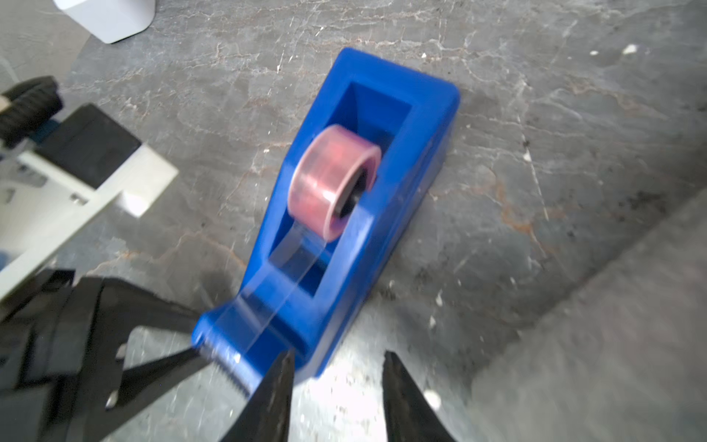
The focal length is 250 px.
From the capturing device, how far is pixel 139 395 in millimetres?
137

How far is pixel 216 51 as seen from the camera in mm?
230

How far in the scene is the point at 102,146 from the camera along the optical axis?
0.377ft

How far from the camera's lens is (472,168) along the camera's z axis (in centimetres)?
15.3

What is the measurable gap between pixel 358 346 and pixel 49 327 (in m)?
0.140

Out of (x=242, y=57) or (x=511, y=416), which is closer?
(x=511, y=416)

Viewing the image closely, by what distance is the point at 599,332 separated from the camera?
0.091 metres

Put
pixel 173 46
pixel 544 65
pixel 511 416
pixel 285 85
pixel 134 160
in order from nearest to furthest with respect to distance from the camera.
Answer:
pixel 511 416 < pixel 134 160 < pixel 544 65 < pixel 285 85 < pixel 173 46

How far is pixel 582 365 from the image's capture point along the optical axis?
8.9cm

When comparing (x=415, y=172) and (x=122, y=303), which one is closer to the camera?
(x=415, y=172)

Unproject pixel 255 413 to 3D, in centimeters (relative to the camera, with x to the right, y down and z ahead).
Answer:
(-2.2, 4.6, 6.3)

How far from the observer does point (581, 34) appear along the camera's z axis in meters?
0.149

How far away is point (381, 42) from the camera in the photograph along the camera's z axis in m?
0.185

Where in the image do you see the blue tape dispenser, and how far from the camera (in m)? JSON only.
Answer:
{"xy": [355, 214], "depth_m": 0.099}

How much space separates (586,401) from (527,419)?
2.0cm

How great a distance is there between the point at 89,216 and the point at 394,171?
0.136 meters

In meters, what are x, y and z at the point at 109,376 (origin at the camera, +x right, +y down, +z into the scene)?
(-0.112, 0.070, 0.120)

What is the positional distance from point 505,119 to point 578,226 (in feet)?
0.228
